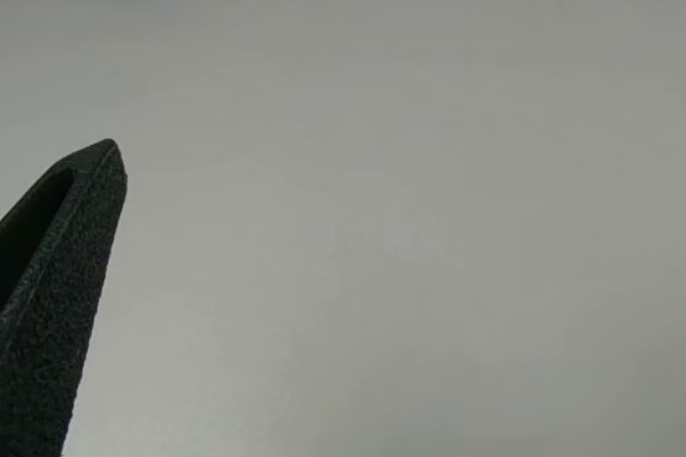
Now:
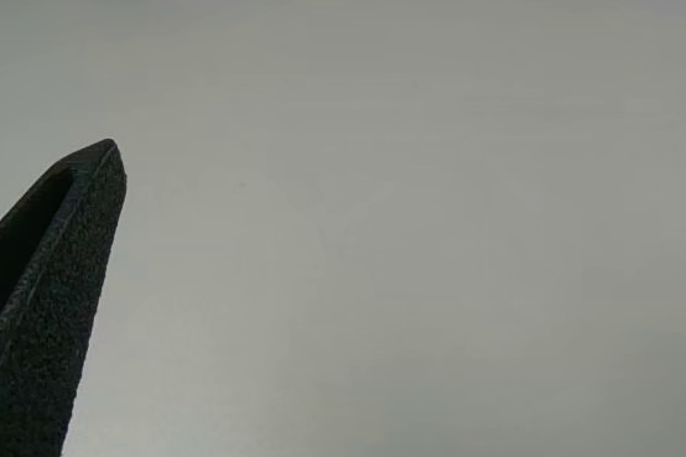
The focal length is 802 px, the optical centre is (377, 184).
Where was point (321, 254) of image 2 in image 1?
[320, 253]
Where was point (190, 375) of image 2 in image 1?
[190, 372]
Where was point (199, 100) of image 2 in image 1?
[200, 101]
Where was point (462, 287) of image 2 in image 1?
[461, 286]
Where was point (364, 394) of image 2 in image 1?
[363, 391]
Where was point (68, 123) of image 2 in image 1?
[70, 123]
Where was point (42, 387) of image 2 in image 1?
on the gripper
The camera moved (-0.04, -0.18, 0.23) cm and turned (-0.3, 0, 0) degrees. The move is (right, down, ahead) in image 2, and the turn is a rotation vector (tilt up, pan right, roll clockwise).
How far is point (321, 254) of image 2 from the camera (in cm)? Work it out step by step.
Same point in image 1: (320, 253)
Lens distortion: small
With the camera's turn undone = (320, 253) rotated by (0.3, 0, 0) degrees = (320, 249)
Parallax in y = 249 - 254 = -5 px, too small to triangulate
Estimated depth ≈ 29.3 cm
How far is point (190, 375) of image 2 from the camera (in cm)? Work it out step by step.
Same point in image 1: (190, 372)
Lens distortion: small
With the camera's turn undone = (190, 372) rotated by (0.3, 0, 0) degrees = (190, 368)
Parallax in y = 368 - 375 = -7 px, too small to triangulate
Estimated depth ≈ 25.3 cm
